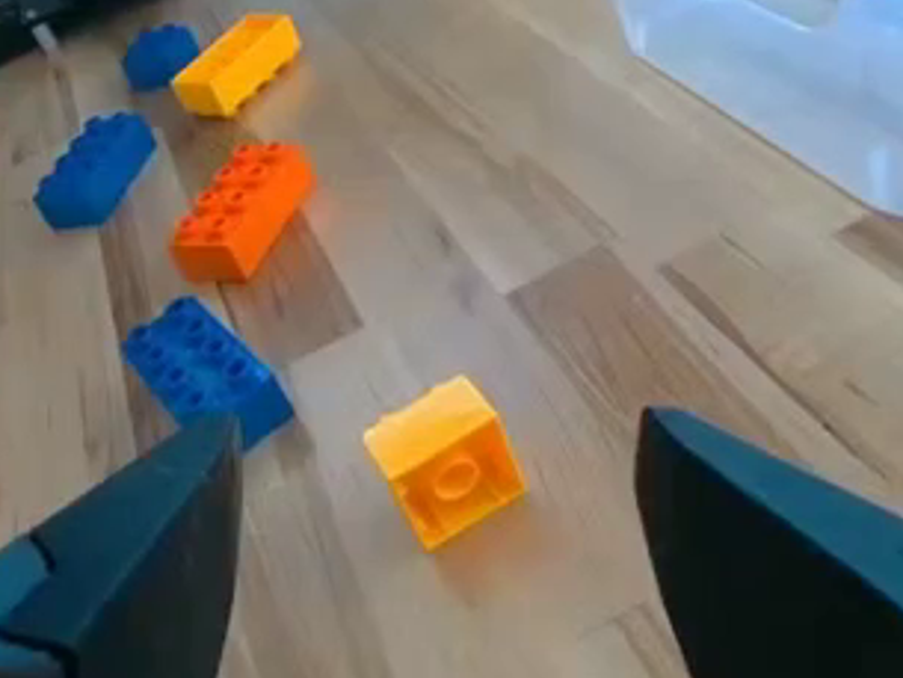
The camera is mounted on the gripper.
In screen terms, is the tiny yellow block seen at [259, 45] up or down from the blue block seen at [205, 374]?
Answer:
up
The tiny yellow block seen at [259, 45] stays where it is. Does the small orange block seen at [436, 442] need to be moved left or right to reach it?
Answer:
left
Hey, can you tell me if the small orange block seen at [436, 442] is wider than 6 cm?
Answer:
no
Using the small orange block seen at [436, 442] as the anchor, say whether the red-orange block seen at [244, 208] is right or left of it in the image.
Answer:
left
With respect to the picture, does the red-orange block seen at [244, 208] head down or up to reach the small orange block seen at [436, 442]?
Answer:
down
